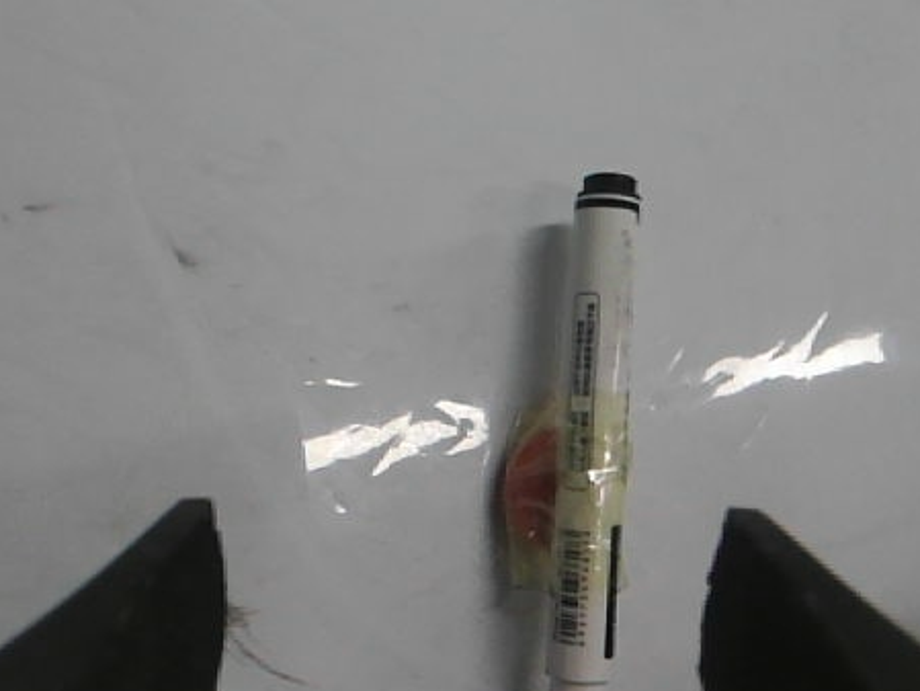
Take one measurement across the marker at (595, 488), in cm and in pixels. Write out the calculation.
Physical size ≈ 1.5 cm
Edge pixels: (558, 487), (625, 490)
Apparent size = sqrt((625 - 558)^2 + (490 - 487)^2) = 67 px
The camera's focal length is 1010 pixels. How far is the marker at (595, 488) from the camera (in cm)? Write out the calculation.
Depth = focal length * physical size / apparent size = 1010 * 1.5 / 67 = 22.6 cm
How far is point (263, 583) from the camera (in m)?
0.22
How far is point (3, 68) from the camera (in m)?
0.20
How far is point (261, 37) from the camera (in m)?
0.22
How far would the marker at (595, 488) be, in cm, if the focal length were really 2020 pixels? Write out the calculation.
Depth = focal length * physical size / apparent size = 2020 * 1.5 / 67 = 45.2 cm
